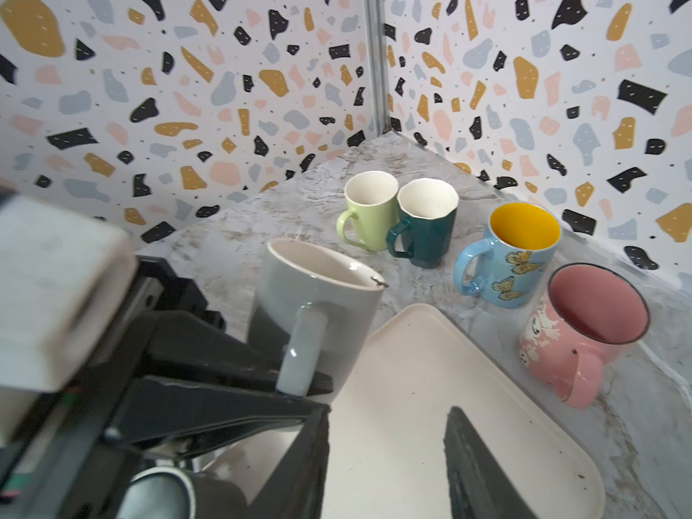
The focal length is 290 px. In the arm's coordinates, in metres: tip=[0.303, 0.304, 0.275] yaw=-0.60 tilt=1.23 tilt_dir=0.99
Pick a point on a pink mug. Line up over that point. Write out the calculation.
Pink mug: pixel (591, 316)
Going straight down, the gripper lands at: (400, 511)
Error right in the image ≈ 0.216 m
Error up in the image ≈ 0.148 m
Image right, in the arm's axes = (cos(yaw), sin(yaw)) = (cos(-0.60), sin(-0.60)) = (0.825, -0.565)
Image up, in the arm's axes = (-sin(yaw), cos(yaw)) = (0.565, 0.825)
Move = error right * image right + error up * image up = 0.216 * (0.825, -0.565) + 0.148 * (0.565, 0.825) = (0.262, 0.000) m
New position = tip + move = (0.303, 0.304) + (0.262, 0.000) = (0.565, 0.304) m
Distance to move = sqrt(0.262^2 + 0.000^2) = 0.262 m
Lined up before moving (within 0.02 m)? 0.262 >= 0.02, so no
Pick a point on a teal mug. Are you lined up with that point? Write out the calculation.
Teal mug: pixel (426, 199)
Going straight down, the gripper lands at: (400, 511)
Error right in the image ≈ 0.054 m
Error up in the image ≈ 0.337 m
Image right, in the arm's axes = (cos(yaw), sin(yaw)) = (cos(-0.60), sin(-0.60)) = (0.825, -0.565)
Image up, in the arm's axes = (-sin(yaw), cos(yaw)) = (0.565, 0.825)
Move = error right * image right + error up * image up = 0.054 * (0.825, -0.565) + 0.337 * (0.565, 0.825) = (0.235, 0.248) m
New position = tip + move = (0.303, 0.304) + (0.235, 0.248) = (0.538, 0.552) m
Distance to move = sqrt(0.235^2 + 0.248^2) = 0.342 m
Lined up (within 0.02 m)? 0.342 >= 0.02, so no
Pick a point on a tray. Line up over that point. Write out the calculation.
Tray: pixel (421, 370)
Going straight down, the gripper lands at: (400, 511)
Error right in the image ≈ 0.030 m
Error up in the image ≈ 0.127 m
Image right, in the arm's axes = (cos(yaw), sin(yaw)) = (cos(-0.60), sin(-0.60)) = (0.825, -0.565)
Image up, in the arm's axes = (-sin(yaw), cos(yaw)) = (0.565, 0.825)
Move = error right * image right + error up * image up = 0.030 * (0.825, -0.565) + 0.127 * (0.565, 0.825) = (0.097, 0.088) m
New position = tip + move = (0.303, 0.304) + (0.097, 0.088) = (0.400, 0.392) m
Distance to move = sqrt(0.097^2 + 0.088^2) = 0.131 m
Lined up before moving (within 0.02 m)? 0.131 >= 0.02, so no
